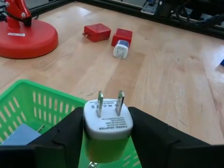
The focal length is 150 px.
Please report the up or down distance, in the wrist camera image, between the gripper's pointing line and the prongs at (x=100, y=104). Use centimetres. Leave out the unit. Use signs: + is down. -1.3
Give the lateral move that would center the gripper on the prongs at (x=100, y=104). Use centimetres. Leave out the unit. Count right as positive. -0.4
